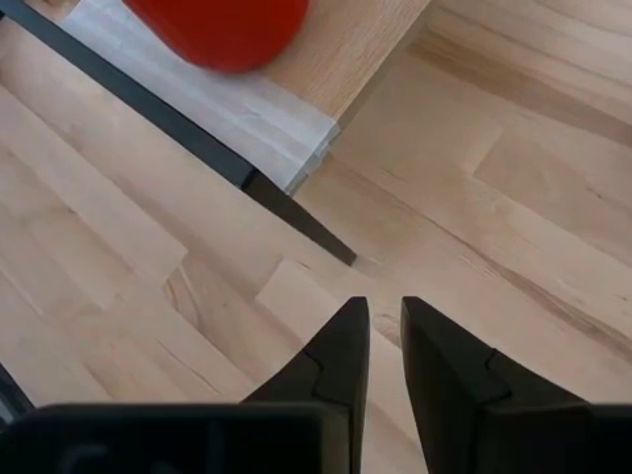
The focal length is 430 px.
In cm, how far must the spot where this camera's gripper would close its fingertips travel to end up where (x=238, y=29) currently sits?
14.9

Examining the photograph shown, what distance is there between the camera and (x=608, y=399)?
0.263 meters

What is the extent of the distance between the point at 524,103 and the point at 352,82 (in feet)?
0.636

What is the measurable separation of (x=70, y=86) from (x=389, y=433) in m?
0.479

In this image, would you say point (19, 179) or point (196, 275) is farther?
point (19, 179)

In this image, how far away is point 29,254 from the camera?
0.447 meters

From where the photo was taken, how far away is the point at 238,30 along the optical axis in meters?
0.192

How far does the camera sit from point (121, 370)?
1.253 ft

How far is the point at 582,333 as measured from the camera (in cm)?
27.6

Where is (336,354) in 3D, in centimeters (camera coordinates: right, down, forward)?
(0.4, 2.0, 7.3)

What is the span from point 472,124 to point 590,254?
0.133 m

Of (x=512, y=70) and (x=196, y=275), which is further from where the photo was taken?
(x=196, y=275)

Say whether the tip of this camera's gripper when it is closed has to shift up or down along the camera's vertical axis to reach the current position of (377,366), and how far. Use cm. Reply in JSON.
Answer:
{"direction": "down", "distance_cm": 7.7}

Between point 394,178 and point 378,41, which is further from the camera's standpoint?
point 394,178

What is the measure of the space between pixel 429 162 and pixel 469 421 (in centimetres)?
29.7

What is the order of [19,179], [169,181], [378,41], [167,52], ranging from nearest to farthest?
1. [378,41]
2. [167,52]
3. [169,181]
4. [19,179]

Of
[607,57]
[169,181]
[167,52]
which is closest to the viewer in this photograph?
[167,52]

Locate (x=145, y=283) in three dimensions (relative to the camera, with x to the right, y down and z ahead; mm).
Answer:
(-152, 42, 395)

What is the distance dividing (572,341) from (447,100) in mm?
207

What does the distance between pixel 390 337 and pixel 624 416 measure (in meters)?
0.290

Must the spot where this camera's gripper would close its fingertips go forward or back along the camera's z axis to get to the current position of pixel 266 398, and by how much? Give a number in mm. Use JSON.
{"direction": "back", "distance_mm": 48}

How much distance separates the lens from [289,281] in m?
0.352

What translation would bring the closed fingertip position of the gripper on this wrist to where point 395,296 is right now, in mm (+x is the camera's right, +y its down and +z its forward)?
(42, 26, 214)

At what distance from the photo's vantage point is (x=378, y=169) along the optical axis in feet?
1.149

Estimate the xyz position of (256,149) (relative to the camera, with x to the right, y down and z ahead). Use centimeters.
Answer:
(-2.8, -4.2, 20.9)

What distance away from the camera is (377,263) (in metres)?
0.332

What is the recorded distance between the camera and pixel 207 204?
1.295 ft
